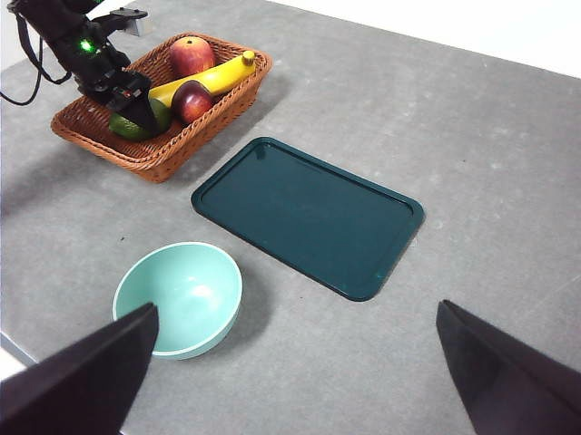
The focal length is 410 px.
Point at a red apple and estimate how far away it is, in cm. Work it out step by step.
Location: (191, 52)
Endpoints: (170, 61), (211, 48)
Apparent size = √((211 − 170)² + (61 − 48)²) = 43 px
Actual size ≈ 7.1 cm
Distance = focal length × actual size ÷ apparent size = 410 × 7.1 ÷ 43 = 67.7 cm
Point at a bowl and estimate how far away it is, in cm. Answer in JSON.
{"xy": [191, 278], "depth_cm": 44.3}
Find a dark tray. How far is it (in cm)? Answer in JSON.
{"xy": [331, 224], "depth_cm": 50.1}
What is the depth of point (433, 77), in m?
0.695
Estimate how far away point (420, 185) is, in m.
0.541
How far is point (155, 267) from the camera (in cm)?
42.2
